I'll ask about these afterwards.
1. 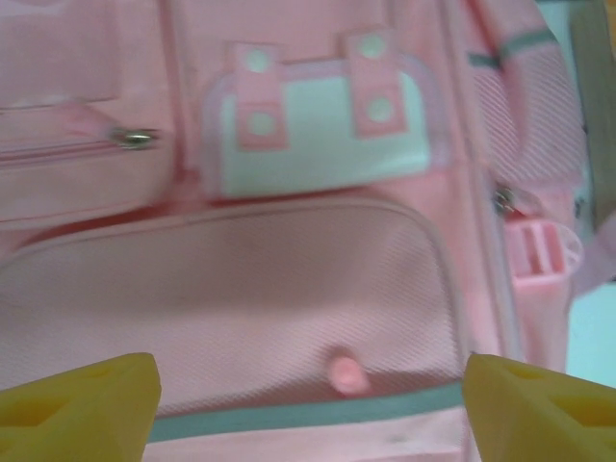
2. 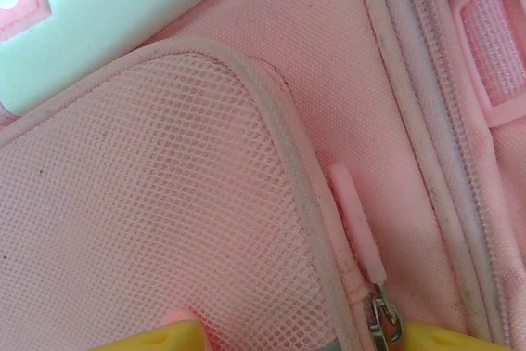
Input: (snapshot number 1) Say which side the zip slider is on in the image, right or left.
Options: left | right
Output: left
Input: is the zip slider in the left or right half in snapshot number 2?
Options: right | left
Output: right
